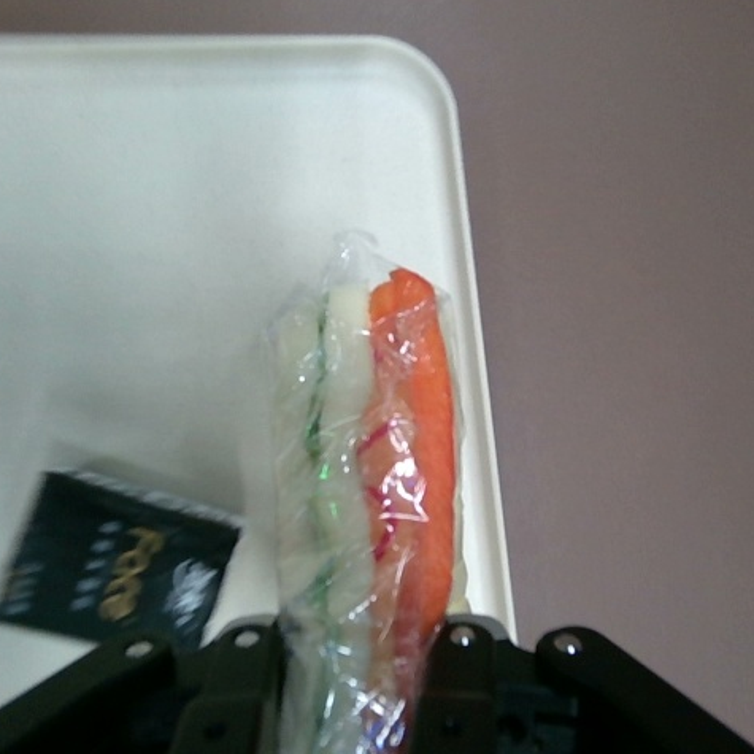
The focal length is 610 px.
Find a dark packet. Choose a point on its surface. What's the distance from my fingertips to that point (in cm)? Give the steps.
Where the fingertips would meet: at (376, 584), depth ~ 15.5 cm
Dark packet: at (116, 556), depth ~ 21.6 cm
Forward = object depth - fingertip depth = 21.6 - 15.5 = 6.1 cm
Right of the fingertips ~ -9.6 cm
Down from the fingertips ~ 1.2 cm
Total distance = sqrt(forward**2 + right**2 + down**2) = sqrt(6.1**2 + (-9.6)**2 + 1.2**2) = 11.4 cm
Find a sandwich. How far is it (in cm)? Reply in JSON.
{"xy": [370, 469], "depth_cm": 13.1}
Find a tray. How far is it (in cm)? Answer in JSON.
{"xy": [138, 230], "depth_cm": 24.8}
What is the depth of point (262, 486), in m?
0.253
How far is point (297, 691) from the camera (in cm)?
11.4
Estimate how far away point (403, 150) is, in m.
0.271
